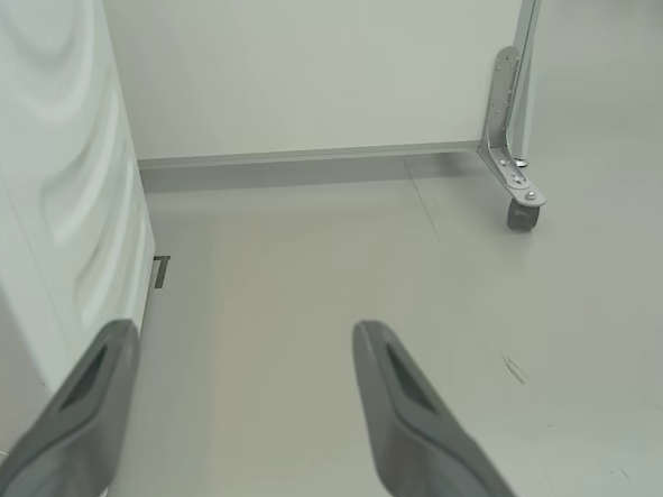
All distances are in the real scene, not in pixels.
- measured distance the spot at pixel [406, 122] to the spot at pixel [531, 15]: 8.8 inches
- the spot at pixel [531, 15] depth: 36.2 inches
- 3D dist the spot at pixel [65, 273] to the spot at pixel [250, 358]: 12.3 inches
